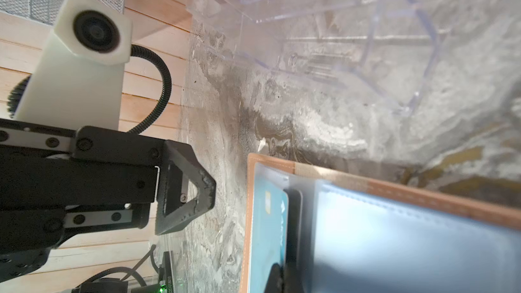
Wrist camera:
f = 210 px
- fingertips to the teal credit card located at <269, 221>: 3 centimeters
